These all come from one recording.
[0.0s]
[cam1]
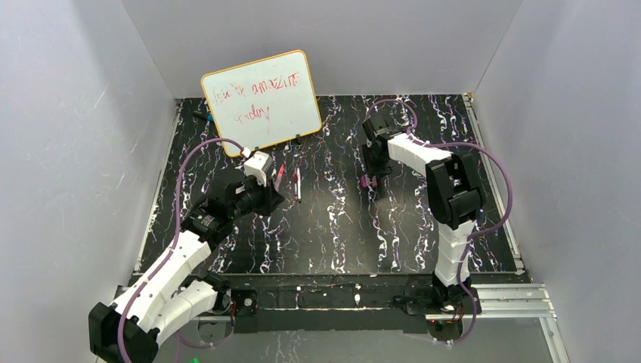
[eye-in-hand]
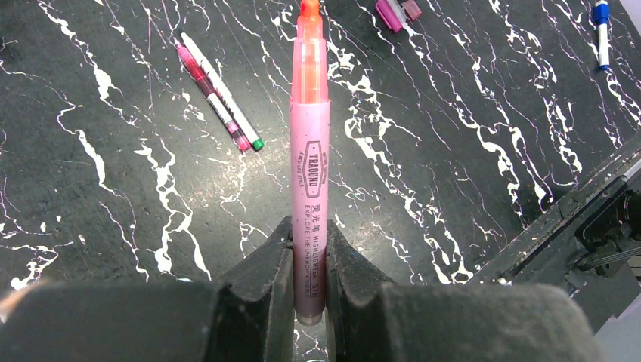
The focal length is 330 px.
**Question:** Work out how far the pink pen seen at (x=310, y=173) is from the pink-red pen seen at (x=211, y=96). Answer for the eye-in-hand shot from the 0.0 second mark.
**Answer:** 9.3 inches

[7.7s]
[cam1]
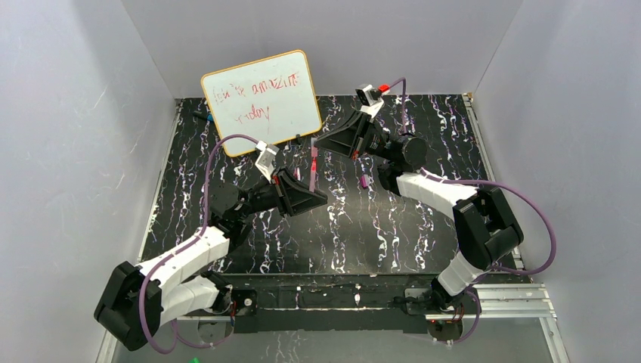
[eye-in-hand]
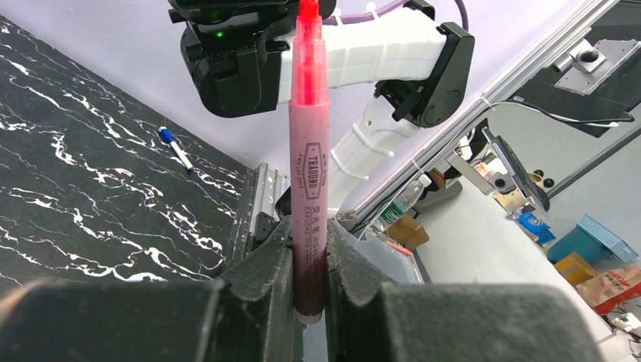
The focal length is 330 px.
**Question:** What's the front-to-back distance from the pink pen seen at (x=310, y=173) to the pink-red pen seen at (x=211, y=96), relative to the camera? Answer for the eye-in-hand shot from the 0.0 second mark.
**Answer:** 8.0 inches

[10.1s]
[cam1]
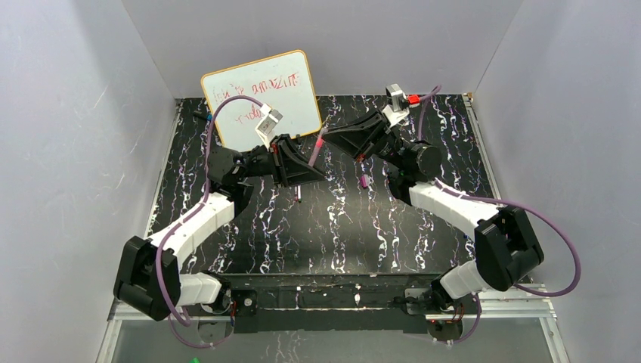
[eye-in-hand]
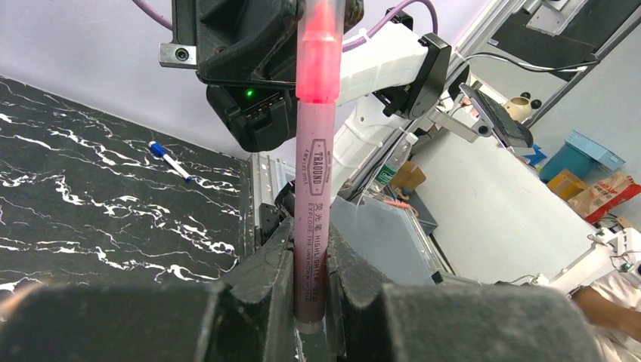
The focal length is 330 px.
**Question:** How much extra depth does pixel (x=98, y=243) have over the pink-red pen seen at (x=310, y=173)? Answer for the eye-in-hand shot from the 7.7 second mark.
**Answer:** 11.6 inches

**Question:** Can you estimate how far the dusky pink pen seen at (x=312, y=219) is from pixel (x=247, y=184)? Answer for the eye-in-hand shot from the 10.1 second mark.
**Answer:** 25.3 inches

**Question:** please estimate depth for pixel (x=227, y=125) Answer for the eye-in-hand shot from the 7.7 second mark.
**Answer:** 29.1 inches

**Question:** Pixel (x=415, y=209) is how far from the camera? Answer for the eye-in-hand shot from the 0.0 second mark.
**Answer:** 13.6 inches

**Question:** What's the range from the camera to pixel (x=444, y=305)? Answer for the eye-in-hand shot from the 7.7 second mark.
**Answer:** 1.3 inches

